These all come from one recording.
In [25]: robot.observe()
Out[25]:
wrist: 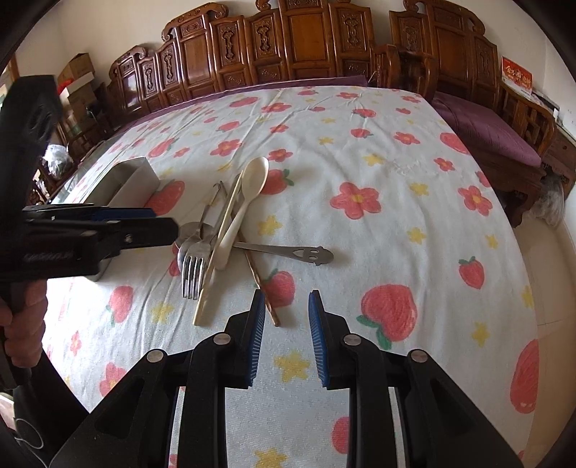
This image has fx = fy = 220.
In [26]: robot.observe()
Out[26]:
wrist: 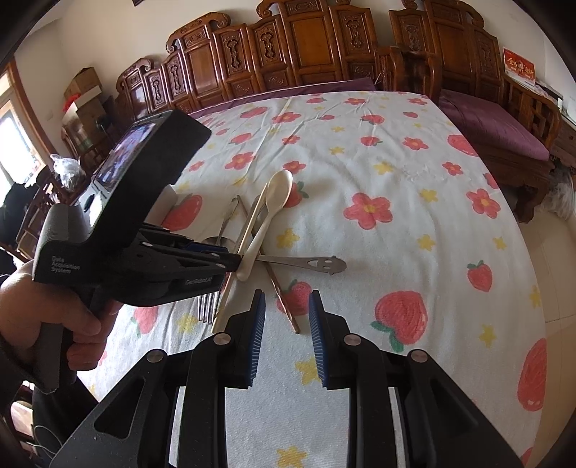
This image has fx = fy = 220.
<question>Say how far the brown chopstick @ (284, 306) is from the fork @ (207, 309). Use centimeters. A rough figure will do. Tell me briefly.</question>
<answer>~8 centimeters</answer>
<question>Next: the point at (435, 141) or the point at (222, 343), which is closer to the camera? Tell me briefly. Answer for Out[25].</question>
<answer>Should be the point at (222, 343).</answer>
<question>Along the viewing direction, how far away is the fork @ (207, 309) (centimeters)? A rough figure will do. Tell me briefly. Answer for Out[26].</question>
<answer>The depth is 21 centimeters.</answer>
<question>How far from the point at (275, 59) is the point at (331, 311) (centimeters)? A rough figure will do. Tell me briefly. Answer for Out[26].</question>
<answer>Best guess: 131 centimeters.</answer>
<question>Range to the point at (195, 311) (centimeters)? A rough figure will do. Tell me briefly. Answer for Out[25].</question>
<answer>Its depth is about 18 centimeters.</answer>
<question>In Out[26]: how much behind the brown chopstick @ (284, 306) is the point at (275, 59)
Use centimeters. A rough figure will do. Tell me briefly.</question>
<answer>Depth difference is 73 centimeters.</answer>
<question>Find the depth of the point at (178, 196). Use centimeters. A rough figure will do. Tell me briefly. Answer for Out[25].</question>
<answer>It's about 29 centimeters away.</answer>
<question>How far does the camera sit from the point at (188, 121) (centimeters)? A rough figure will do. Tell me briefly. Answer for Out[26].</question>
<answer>Estimated at 9 centimeters.</answer>
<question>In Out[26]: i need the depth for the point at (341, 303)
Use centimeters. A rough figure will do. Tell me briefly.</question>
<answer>That's 18 centimeters.</answer>
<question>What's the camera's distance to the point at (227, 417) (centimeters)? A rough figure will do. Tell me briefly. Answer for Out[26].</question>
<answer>14 centimeters from the camera.</answer>
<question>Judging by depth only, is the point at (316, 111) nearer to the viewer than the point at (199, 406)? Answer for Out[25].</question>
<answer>no</answer>
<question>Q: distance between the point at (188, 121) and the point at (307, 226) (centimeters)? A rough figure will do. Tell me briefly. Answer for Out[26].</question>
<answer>approx 17 centimeters</answer>
